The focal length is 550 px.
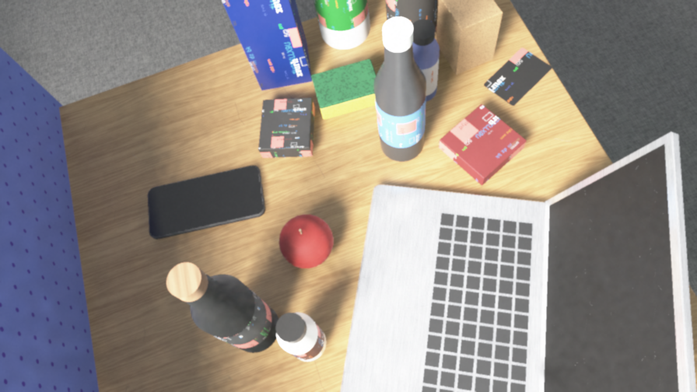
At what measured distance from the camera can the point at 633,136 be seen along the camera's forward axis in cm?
167.5

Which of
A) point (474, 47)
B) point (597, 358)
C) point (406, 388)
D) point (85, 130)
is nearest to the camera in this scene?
point (597, 358)

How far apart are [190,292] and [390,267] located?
282 millimetres

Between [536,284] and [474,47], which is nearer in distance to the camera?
[536,284]

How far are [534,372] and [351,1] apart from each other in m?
0.518

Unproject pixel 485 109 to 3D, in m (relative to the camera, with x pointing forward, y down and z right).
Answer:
(0.732, -0.116, 0.182)

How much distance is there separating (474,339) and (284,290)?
23.6 cm

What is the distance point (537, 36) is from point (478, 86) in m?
1.236

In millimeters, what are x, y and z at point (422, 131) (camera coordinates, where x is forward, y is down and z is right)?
(696, -82, 94)

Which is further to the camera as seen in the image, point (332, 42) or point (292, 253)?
point (332, 42)

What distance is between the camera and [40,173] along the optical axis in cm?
71.2

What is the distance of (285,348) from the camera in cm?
58.1

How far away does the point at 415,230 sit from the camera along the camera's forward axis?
68.7 centimetres

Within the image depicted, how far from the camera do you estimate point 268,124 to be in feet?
2.479

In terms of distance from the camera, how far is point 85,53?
6.713 ft

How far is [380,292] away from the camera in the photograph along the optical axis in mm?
661

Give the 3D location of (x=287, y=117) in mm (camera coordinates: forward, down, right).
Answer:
(757, -109, -84)

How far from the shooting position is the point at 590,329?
54.1 cm

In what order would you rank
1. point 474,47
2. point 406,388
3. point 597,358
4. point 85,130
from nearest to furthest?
1. point 597,358
2. point 406,388
3. point 474,47
4. point 85,130

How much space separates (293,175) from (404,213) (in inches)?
6.41

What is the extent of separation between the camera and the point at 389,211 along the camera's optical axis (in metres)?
0.701

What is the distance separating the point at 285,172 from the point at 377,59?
22.1cm
